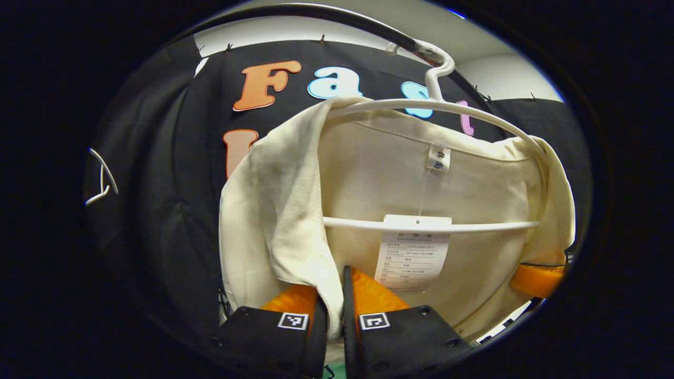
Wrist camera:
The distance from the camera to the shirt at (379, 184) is 4.6 inches.
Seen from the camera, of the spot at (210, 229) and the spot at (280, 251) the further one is the spot at (210, 229).
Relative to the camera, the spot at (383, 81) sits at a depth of 24.0 inches.
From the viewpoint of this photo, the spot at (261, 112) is 21.4 inches away.
